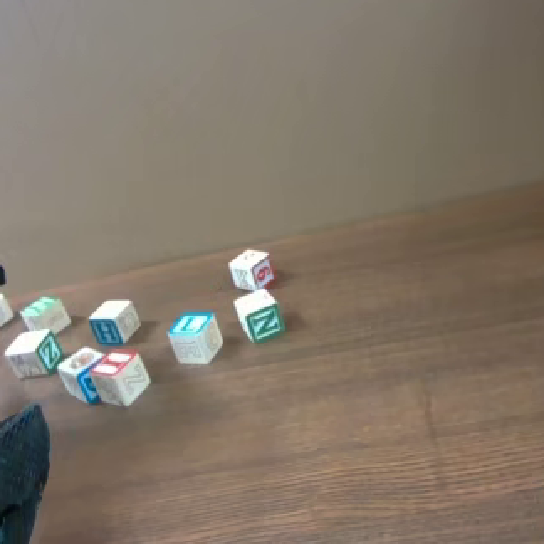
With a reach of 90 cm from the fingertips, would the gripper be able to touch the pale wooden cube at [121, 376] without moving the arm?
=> Yep
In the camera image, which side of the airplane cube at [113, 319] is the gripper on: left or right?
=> Right
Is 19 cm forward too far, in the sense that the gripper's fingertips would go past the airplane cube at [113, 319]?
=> Nope
